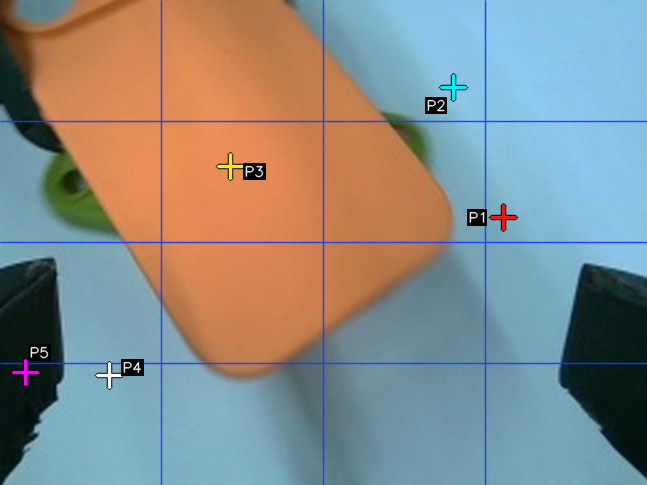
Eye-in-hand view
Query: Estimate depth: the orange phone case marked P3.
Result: 13.2 cm
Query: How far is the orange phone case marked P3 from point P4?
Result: 10.2 cm
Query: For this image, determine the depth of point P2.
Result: 25.4 cm
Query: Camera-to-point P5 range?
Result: 6.8 cm
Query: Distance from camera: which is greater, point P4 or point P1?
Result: Point P1
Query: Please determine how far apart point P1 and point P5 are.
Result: 19.7 cm
